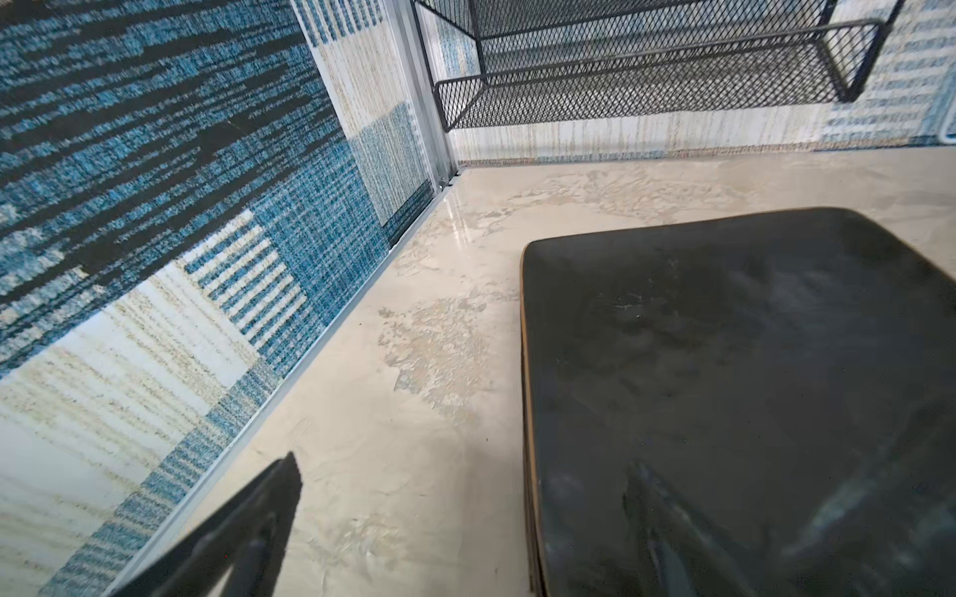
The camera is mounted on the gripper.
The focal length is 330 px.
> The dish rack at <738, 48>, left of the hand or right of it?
Right.
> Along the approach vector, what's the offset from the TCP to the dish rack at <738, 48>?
Approx. 12 inches.
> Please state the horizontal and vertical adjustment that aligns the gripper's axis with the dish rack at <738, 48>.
Right by 10 inches / up by 5 inches.
